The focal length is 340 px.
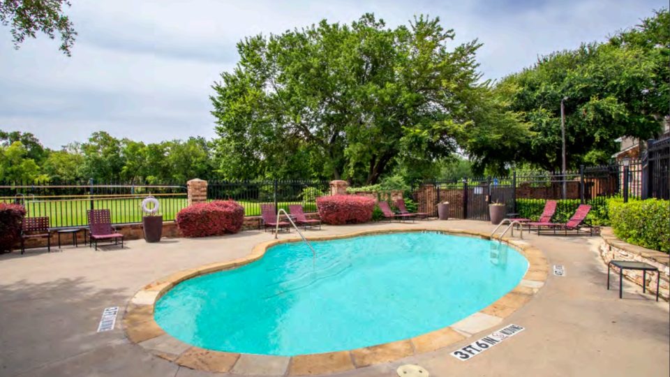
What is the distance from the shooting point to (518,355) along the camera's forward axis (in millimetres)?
3215

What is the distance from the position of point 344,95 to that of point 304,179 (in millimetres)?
10746

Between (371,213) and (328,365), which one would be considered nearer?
(328,365)

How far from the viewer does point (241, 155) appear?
70.6ft

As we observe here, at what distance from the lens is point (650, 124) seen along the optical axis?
65.3ft

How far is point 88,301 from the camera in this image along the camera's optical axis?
4.80 m

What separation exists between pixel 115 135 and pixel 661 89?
190 feet

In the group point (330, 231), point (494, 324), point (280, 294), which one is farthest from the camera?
point (330, 231)

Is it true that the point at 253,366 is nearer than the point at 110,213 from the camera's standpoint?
Yes

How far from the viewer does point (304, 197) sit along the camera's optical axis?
52.5 feet

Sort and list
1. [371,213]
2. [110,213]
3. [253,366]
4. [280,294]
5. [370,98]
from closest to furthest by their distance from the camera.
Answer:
[253,366] < [280,294] < [110,213] < [371,213] < [370,98]

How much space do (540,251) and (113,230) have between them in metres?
11.2

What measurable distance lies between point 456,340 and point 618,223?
18.2 feet

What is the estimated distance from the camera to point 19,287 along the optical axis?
5.44 metres

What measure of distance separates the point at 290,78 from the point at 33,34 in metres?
14.3

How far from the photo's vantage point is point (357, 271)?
7.90 meters

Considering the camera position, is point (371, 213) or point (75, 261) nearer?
point (75, 261)

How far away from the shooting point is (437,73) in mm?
19156

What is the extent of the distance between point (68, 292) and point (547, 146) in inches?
1023

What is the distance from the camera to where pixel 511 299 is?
4.75m

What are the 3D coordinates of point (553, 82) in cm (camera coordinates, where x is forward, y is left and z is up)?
(2239, -1438, 700)

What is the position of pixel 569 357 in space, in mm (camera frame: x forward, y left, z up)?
(3143, -2160, -1555)

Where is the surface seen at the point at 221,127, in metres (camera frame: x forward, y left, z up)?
(21.81, 7.26, 3.91)
